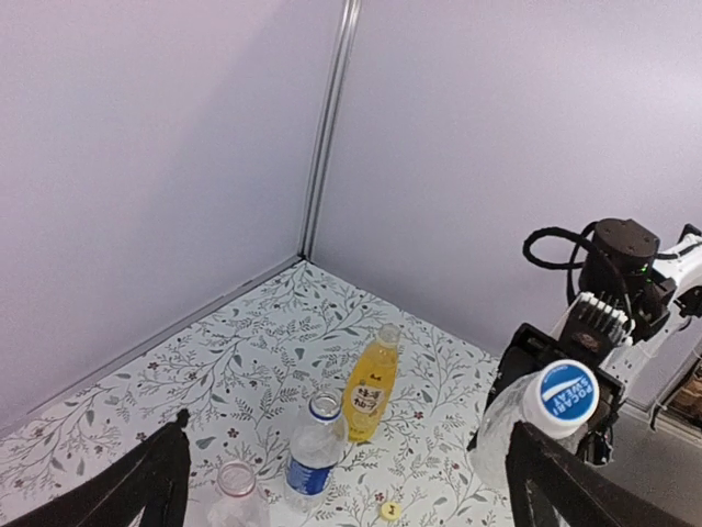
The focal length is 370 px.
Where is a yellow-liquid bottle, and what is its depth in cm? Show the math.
Pixel: (371, 381)
Opposite edges: (351, 375), (391, 390)
Span in pixels = √((391 - 351)² + (390 - 375)²) = 43 px
Physical span ≈ 5.7 cm
Distance from the camera = focal length · physical span / span in pixels = 370 · 5.7 / 43 = 49.0 cm
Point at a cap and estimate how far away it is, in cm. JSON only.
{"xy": [562, 397], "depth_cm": 13.0}
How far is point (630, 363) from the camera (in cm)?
46.7
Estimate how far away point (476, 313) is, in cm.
84.7
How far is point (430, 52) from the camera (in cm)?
69.8
